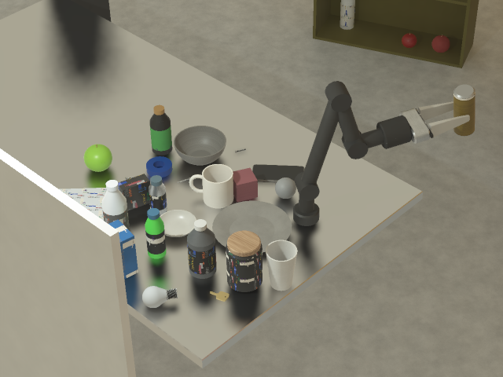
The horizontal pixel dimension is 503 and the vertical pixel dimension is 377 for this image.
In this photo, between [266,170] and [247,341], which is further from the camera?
[247,341]

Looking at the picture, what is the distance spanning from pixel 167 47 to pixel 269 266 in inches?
90.43

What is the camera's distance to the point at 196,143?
10.233ft

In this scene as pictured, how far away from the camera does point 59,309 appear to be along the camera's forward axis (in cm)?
239.2

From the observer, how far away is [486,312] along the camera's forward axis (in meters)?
3.52

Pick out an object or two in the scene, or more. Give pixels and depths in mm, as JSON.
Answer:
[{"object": "mug", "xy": [215, 185], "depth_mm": 2872}]

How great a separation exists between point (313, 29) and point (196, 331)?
244.7cm

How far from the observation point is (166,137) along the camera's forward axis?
3.07 m

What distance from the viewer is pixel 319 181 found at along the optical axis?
3.00 m

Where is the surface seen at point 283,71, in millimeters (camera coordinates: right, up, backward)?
(133, 491, -4606)

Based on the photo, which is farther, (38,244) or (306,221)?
(306,221)

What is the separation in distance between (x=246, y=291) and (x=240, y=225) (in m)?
0.25

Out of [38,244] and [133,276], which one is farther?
[133,276]

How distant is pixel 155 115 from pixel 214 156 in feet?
0.66

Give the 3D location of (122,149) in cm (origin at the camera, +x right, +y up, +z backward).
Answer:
(-36.7, 11.0, -312.4)

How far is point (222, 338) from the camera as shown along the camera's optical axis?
2.56 metres

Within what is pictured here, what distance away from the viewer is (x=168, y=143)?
308.7 cm

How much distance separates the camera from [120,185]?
2881mm
